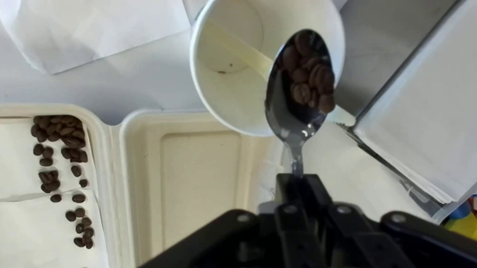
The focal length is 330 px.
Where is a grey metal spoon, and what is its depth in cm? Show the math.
Position in the image: (300, 102)
Edges: (300, 30), (300, 177)
Size in pixels = 177 - 30 = 147 px
Physical size ≈ 6.9 cm
Depth = focal length · physical size / size in pixels = 330 · 6.9 / 147 = 15.5 cm
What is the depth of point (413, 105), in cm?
20.9
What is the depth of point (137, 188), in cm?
29.8
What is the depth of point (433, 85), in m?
0.206
